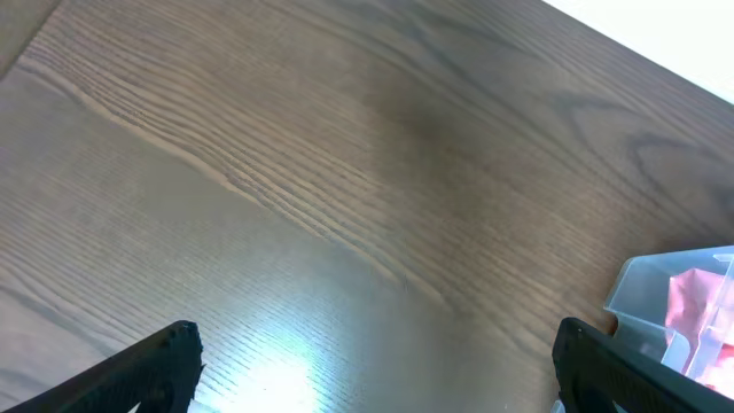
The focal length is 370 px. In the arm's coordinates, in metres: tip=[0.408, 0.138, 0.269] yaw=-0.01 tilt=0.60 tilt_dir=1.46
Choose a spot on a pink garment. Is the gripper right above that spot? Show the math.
Pink garment: pixel (694, 314)
Going straight down, the gripper lands at: (347, 280)
Gap right in the image ~ 0.298 m
Gap up in the image ~ -0.023 m
Image right, in the arm's axes = (cos(yaw), sin(yaw)) = (cos(-0.01), sin(-0.01)) = (1.000, -0.010)
Image up, in the arm's axes = (-sin(yaw), cos(yaw)) = (0.010, 1.000)
Move = gap right * image right + gap up * image up = 0.298 * (1.000, -0.010) + (-0.023) * (0.010, 1.000) = (0.298, -0.026) m
Goal = tip + move = (0.408, 0.138) + (0.298, -0.026) = (0.706, 0.112) m
Length of the move = sqrt(0.298**2 + (-0.026)**2) = 0.299 m
Lined up (within 0.02 m)? 0.299 >= 0.02, so no
